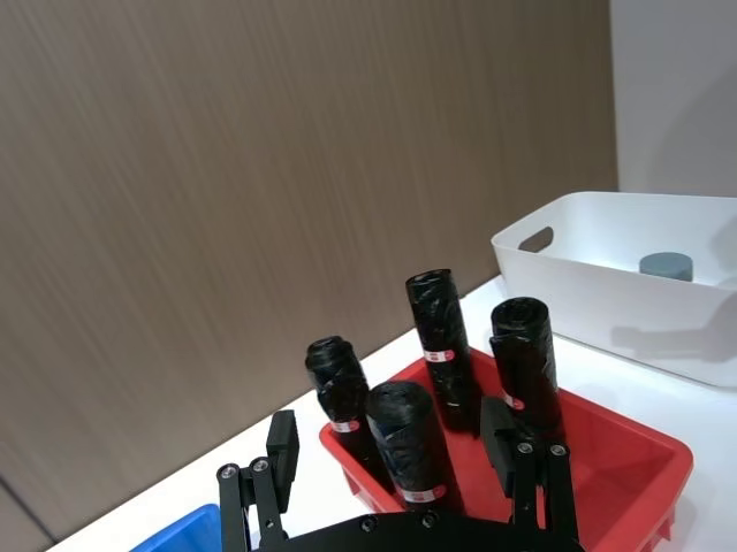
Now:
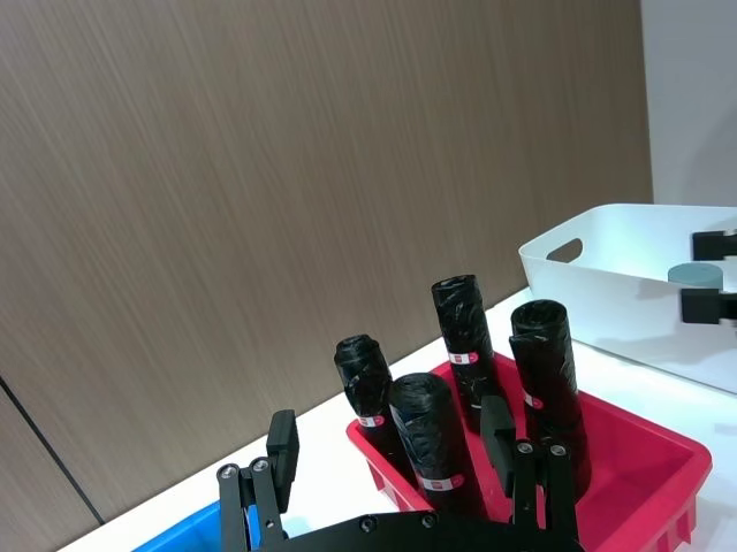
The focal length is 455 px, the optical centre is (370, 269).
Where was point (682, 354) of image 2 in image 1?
[656, 346]
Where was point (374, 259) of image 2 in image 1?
[344, 252]
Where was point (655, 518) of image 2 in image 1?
[643, 523]
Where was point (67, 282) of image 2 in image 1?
[4, 286]
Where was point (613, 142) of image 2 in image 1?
[582, 129]
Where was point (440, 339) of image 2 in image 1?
[411, 333]
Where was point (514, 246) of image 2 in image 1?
[486, 235]
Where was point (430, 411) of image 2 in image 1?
[410, 422]
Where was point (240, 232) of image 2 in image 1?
[199, 227]
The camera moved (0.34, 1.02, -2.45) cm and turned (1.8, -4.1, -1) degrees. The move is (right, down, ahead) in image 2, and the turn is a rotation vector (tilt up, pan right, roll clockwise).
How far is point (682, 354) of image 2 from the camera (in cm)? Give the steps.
Match in image 1: (656, 346)
Lens distortion: small
Without the rotation = (656, 346) rotated by (-1.8, 4.1, 1) degrees = (704, 371)
Shift in x = 704 - 682 = 22 px
Pixels from centre = 704 - 370 = 334 px
Depth = (focal length * move right - pixels from centre * move ahead) / shift = (455 * 0.34 - 334 * (-2.45)) / 22 = (154.7 - (-818.3)) / 22 = 973 / 22 = 44.2 cm
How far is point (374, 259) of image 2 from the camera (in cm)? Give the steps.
Match in image 1: (344, 252)
Lens distortion: small
Without the rotation = (344, 252) rotated by (-1.8, 4.1, 1) degrees = (377, 266)
Shift in y = 266 - 259 = 7 px, too small to triangulate
Depth by eye ~ 61.7 cm
